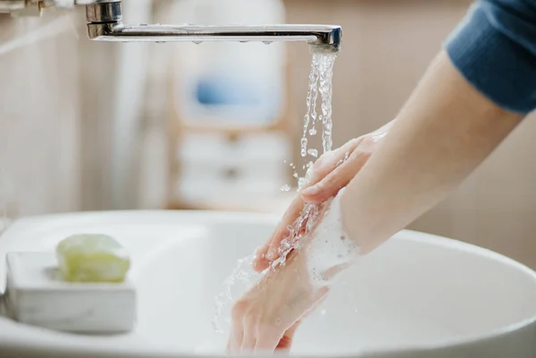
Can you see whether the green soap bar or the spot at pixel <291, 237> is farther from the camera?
The spot at pixel <291, 237>.
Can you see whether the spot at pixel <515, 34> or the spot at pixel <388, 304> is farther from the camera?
The spot at pixel <388, 304>.
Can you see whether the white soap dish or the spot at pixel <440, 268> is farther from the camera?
The spot at pixel <440, 268>.
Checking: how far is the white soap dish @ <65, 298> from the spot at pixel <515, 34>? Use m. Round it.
~0.4 metres.
